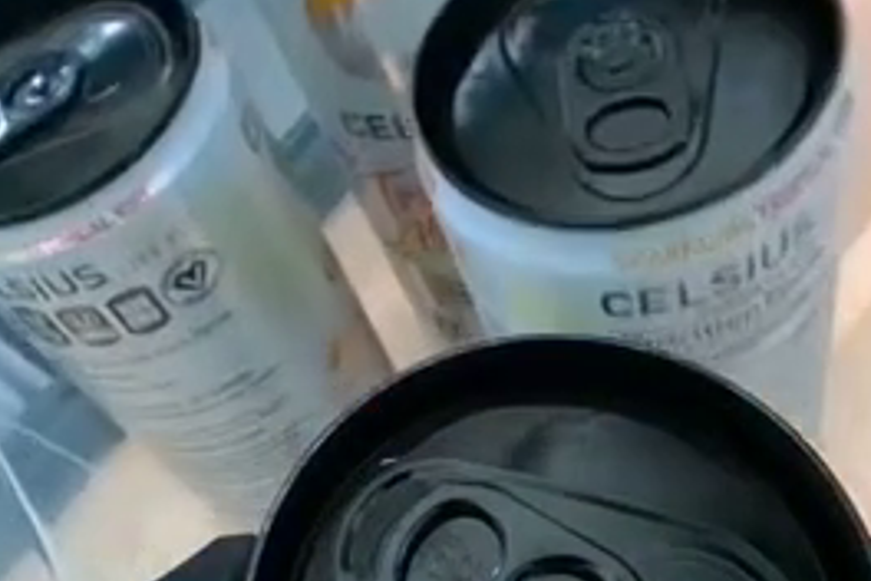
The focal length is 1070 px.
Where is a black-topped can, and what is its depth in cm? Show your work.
Pixel: (628, 80)
Endpoints: (423, 138), (840, 178)
Size in pixels = √((840 - 423)² + (178 - 138)²) = 419 px
Physical size ≈ 5.3 cm
Depth = focal length · physical size / size in pixels = 1070 · 5.3 / 419 = 13.5 cm
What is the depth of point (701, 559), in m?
0.092
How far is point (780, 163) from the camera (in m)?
0.125
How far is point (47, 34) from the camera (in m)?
0.160
